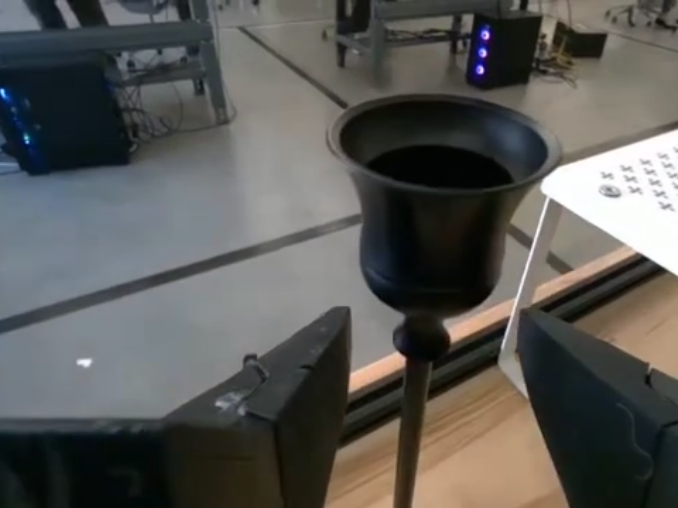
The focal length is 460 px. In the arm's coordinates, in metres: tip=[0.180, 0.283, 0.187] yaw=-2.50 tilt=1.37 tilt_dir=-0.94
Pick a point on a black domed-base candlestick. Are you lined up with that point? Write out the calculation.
Black domed-base candlestick: at (447, 155)
Spot straight below the gripper: (438, 338)
Error right in the picture ≈ 0.001 m
Error up in the picture ≈ 0.021 m
Picture right, in the arm's axes = (cos(yaw), sin(yaw)) = (cos(-2.50), sin(-2.50)) = (-0.801, -0.598)
Picture up, in the arm's axes = (-sin(yaw), cos(yaw)) = (0.598, -0.801)
Move = error right · picture right + error up · picture up = 0.001 · (-0.801, -0.598) + 0.021 · (0.598, -0.801) = (0.012, -0.017) m
New position = tip + move = (0.180, 0.283) + (0.012, -0.017) = (0.192, 0.266) m
Distance to move = √(0.012² + (-0.017)²) = 0.021 m
Lined up (within 0.02 m)? 0.021 ≥ 0.02, so no
